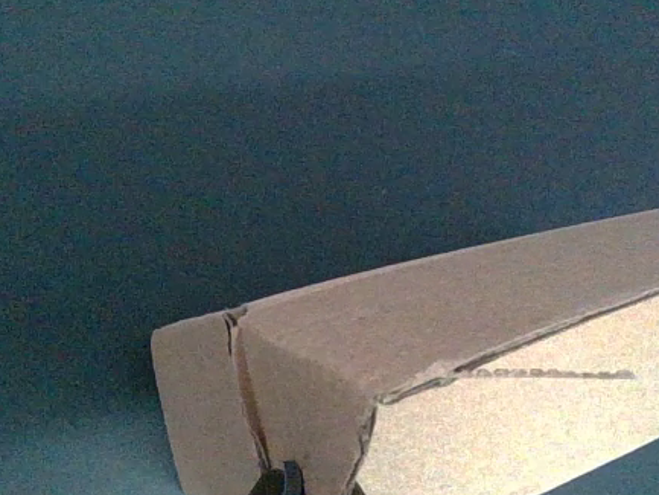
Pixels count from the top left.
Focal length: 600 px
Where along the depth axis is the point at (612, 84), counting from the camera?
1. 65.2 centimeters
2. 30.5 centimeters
2
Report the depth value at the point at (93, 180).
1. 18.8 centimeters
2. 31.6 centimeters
1
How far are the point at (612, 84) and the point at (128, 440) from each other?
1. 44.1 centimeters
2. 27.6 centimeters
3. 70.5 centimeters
2
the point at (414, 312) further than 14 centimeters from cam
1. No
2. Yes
1
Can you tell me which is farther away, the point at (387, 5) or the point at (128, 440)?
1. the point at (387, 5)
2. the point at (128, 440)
1
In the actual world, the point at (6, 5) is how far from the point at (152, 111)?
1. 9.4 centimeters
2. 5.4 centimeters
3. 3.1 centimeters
2
